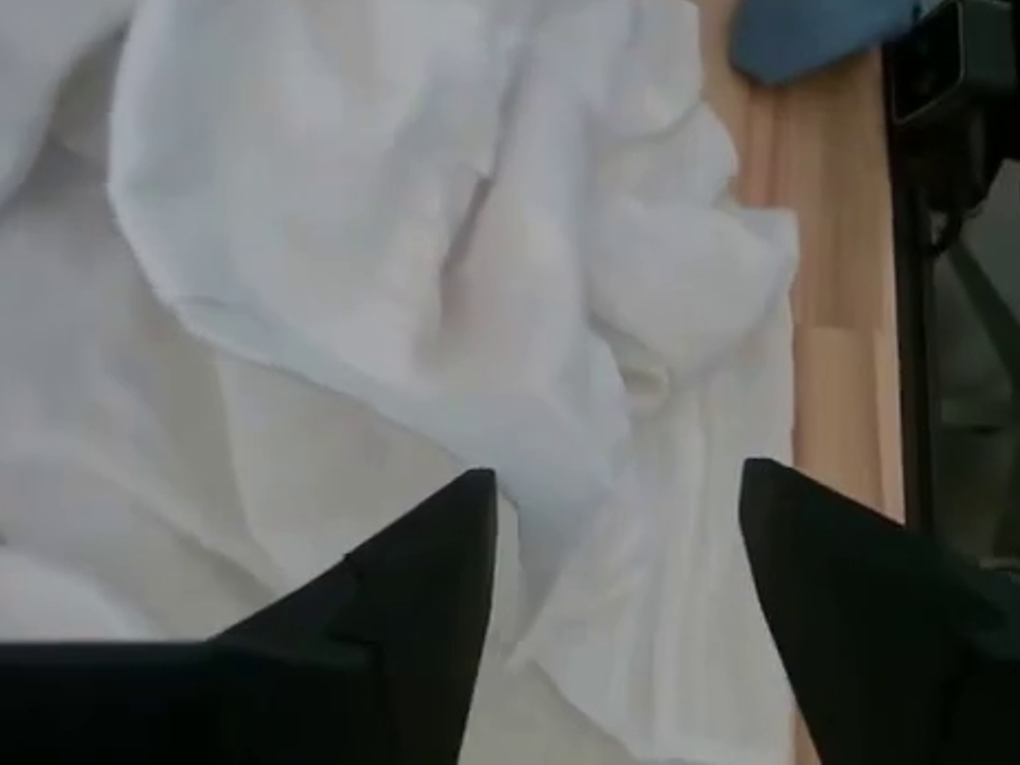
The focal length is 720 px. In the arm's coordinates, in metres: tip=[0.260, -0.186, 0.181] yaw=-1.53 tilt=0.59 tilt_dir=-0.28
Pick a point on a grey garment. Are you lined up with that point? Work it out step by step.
Grey garment: pixel (814, 16)
Going straight down, the gripper lands at: (491, 515)
Offset right in the image ≈ 0.135 m
Offset up in the image ≈ 0.216 m
Image right, in the arm's axes = (cos(yaw), sin(yaw)) = (cos(-1.53), sin(-1.53)) = (0.041, -0.999)
Image up, in the arm's axes = (-sin(yaw), cos(yaw)) = (0.999, 0.041)
Move = offset right × image right + offset up × image up = 0.135 × (0.041, -0.999) + 0.216 × (0.999, 0.041) = (0.221, -0.126) m
New position = tip + move = (0.260, -0.186) + (0.221, -0.126) = (0.481, -0.312) m
Distance to move = √(0.221² + (-0.126)²) = 0.254 m
Lined up (within 0.02 m)? 0.254 ≥ 0.02, so no
